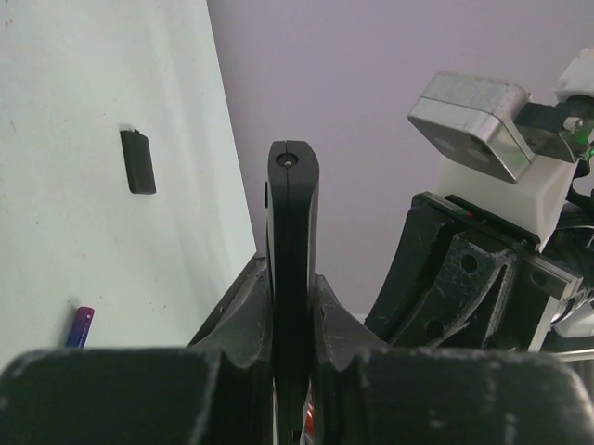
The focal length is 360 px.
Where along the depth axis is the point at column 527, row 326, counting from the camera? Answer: 156 millimeters.
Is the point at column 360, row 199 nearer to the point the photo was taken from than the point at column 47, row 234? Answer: Nope.
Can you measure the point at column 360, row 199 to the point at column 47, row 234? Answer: 628 millimeters.
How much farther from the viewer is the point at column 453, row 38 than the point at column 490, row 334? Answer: 527 millimeters.
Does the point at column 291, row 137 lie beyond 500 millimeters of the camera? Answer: Yep.
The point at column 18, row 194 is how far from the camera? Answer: 205 millimeters.
